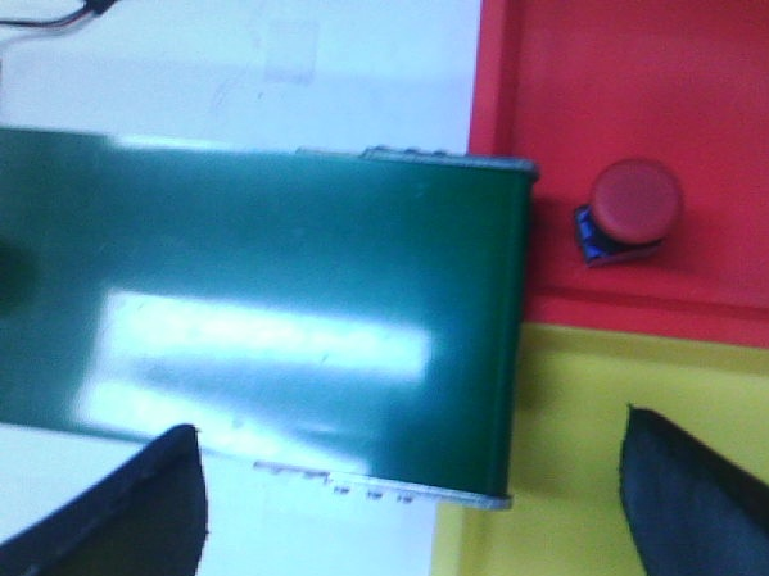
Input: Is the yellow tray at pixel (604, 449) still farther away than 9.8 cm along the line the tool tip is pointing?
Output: yes
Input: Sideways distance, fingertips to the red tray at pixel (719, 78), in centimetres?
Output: right: 16.7
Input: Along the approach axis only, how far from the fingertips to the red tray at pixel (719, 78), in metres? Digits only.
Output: 0.274
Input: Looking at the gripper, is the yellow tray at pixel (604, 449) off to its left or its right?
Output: right
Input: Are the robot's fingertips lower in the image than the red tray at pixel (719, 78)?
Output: yes
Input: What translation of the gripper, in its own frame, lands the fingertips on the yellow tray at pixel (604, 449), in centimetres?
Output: right: 9.9; down: 12.3; forward: 18.6
